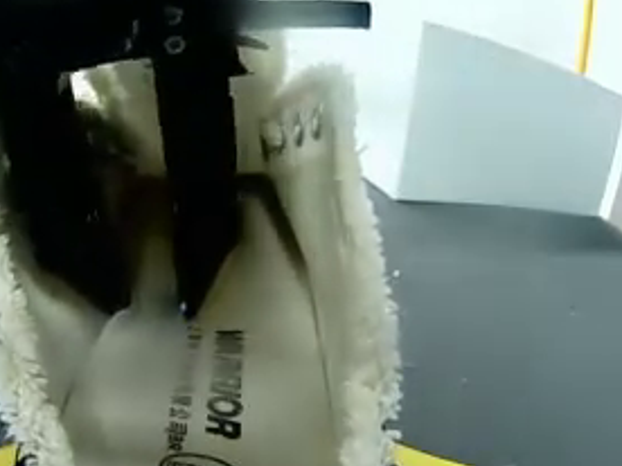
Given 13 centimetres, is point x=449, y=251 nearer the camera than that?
No
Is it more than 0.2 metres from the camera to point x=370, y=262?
No
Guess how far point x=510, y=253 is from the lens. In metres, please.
0.316 metres
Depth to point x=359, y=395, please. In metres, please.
0.086 metres
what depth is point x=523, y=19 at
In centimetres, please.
132.6 centimetres
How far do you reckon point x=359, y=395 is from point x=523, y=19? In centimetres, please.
160.0 centimetres
